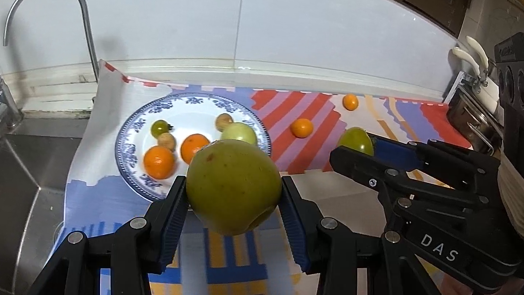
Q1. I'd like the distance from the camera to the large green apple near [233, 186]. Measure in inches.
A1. I'd say 3.6 in.

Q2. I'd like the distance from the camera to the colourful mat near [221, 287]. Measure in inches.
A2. I'd say 6.9 in.

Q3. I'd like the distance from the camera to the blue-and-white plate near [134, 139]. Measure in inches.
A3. I'd say 11.7 in.

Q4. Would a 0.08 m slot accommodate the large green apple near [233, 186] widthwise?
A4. yes

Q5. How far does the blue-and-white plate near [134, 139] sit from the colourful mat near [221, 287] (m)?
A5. Estimated: 0.224 m.

